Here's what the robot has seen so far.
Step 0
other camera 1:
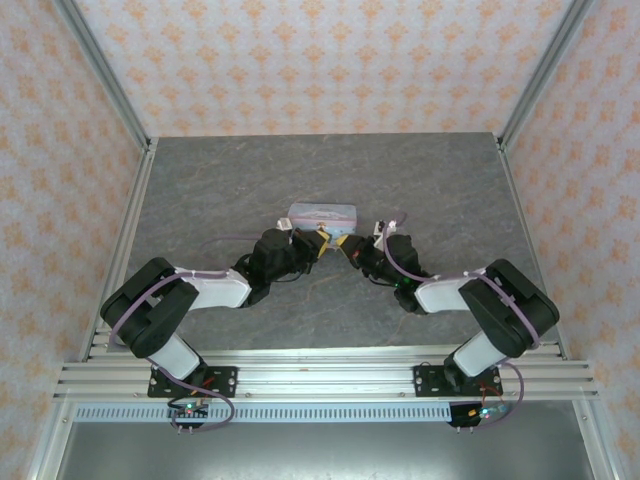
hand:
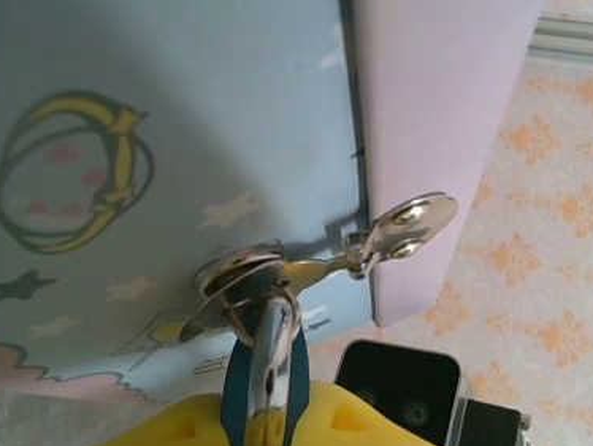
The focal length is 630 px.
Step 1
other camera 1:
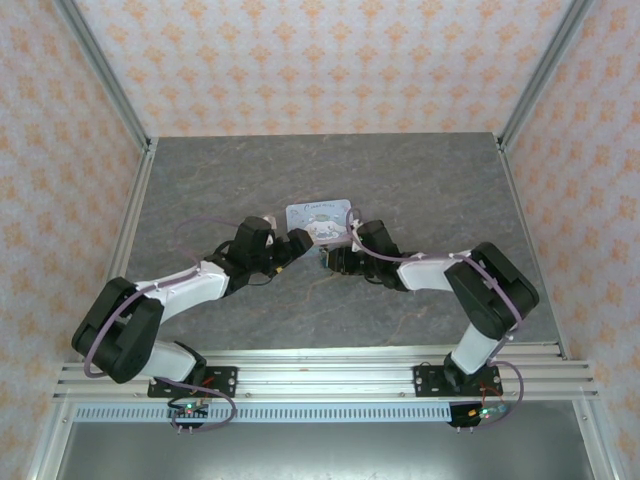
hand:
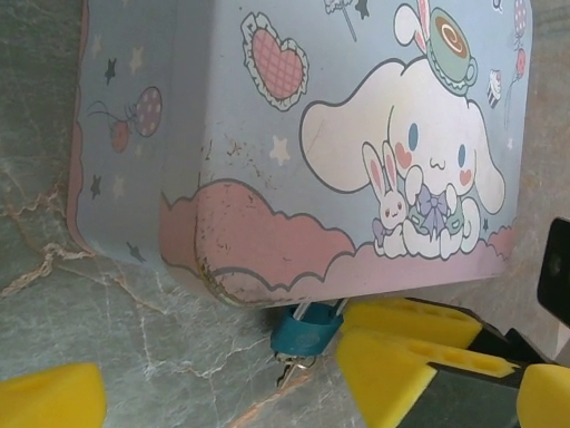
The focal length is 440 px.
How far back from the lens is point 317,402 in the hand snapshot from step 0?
About 89 mm from the camera.
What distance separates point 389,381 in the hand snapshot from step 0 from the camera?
It's roughly 212 mm from the lens.
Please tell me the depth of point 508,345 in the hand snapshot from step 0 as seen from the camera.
That's 678 mm.
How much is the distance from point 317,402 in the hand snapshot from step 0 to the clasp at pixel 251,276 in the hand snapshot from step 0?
My estimate is 20 mm.
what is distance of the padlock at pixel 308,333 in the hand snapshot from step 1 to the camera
Approximately 173 mm.
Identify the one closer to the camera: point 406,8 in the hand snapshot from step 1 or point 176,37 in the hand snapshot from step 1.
That would be point 176,37 in the hand snapshot from step 1.
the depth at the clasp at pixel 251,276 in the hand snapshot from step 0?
The depth is 88 mm.
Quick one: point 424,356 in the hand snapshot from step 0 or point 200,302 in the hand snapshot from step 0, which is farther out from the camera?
I'd go with point 424,356 in the hand snapshot from step 0.
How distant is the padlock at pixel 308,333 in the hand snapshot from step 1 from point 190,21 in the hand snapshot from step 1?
I'd say 124 mm.
